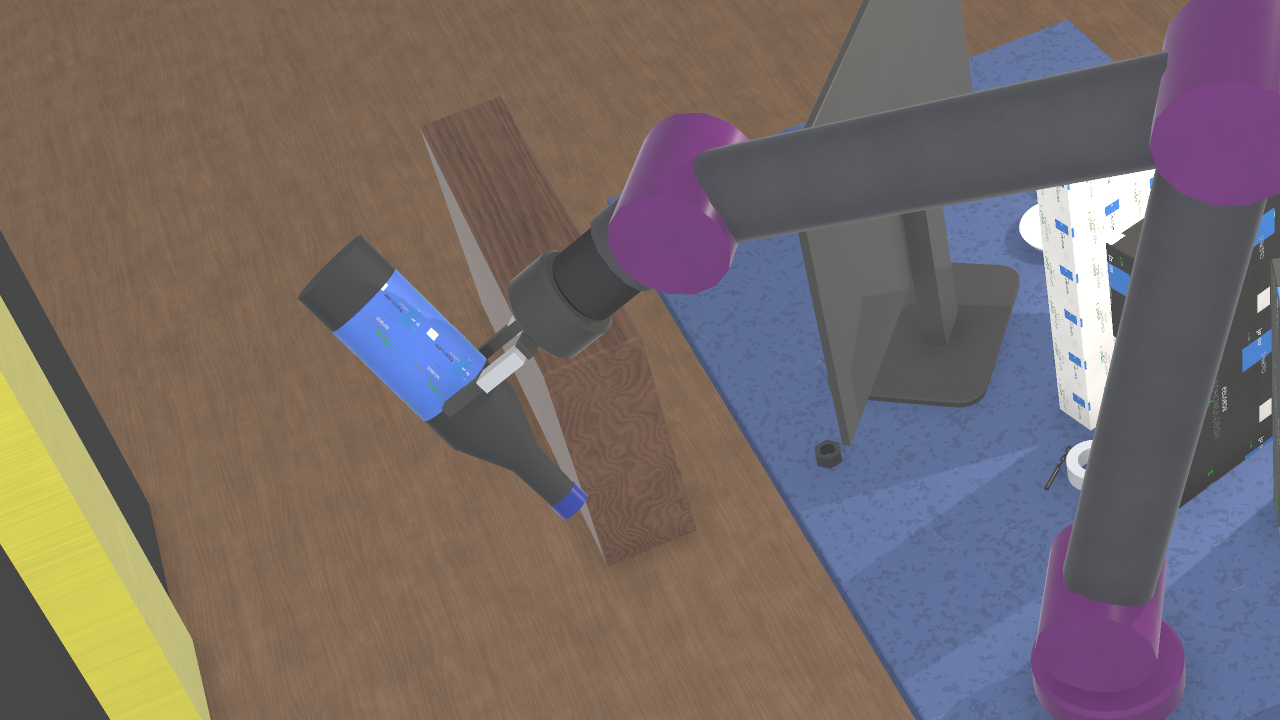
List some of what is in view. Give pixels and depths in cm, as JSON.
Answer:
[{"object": "nut", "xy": [827, 449], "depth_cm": 204.4}, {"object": "bottle", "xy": [431, 367], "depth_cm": 167.5}]

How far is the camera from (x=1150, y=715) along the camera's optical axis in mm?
1700

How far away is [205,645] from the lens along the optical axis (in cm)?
308.6

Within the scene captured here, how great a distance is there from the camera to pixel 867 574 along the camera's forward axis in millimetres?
1915

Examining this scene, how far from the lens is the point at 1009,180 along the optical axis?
1395 millimetres

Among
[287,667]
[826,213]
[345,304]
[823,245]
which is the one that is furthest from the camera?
[287,667]

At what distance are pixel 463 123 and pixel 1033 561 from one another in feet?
5.419

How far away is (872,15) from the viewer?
1.871 m

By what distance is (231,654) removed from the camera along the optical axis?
3.060 metres

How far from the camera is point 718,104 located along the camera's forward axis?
3879 millimetres

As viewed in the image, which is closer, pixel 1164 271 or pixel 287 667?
pixel 1164 271

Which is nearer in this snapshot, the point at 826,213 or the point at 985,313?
the point at 826,213

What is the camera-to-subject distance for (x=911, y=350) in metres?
2.122

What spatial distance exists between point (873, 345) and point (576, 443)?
3.165 ft

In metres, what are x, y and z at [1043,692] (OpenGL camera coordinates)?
(0.350, -0.289, -1.731)

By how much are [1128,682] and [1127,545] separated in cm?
15.5

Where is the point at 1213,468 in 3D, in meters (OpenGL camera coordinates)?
(0.545, -0.103, -1.893)

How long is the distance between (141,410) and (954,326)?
1.882 meters
